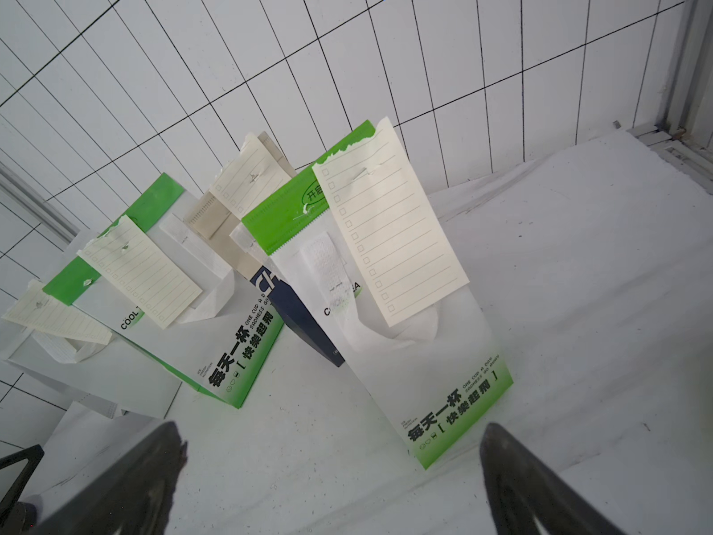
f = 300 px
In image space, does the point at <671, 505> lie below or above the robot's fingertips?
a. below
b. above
a.
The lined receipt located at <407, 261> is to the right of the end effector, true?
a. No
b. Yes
b.
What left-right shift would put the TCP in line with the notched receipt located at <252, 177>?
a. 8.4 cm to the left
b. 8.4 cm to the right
a.
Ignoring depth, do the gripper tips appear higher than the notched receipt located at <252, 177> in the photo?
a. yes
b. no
b.
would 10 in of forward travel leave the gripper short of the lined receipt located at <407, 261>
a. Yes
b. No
b.
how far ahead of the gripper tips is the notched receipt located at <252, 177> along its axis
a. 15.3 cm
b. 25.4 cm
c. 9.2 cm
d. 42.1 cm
b.
